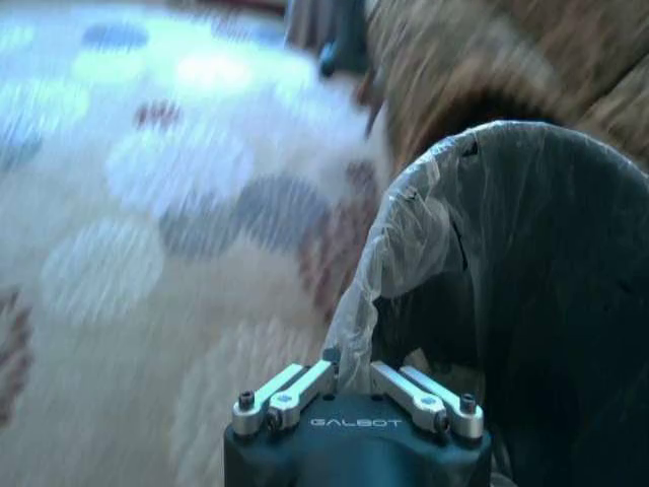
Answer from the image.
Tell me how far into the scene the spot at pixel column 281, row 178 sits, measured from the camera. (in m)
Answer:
Approximately 1.007 m
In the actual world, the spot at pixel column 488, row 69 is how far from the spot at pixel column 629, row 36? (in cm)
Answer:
Approximately 93.5 cm
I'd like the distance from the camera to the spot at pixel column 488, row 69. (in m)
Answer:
Approximately 0.481 m
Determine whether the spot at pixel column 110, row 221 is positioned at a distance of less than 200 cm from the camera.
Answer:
Yep
